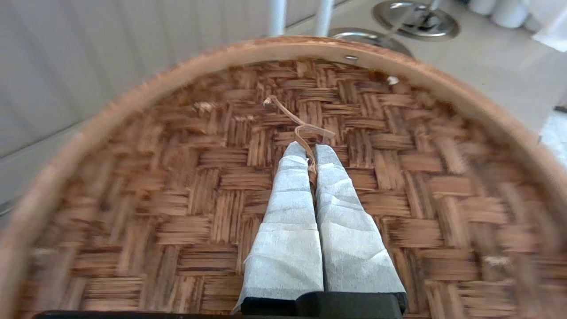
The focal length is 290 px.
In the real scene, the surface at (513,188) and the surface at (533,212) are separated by 0.015 meters, point to point.
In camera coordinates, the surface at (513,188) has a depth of 0.153 meters.
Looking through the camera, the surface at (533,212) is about 0.145 meters away.
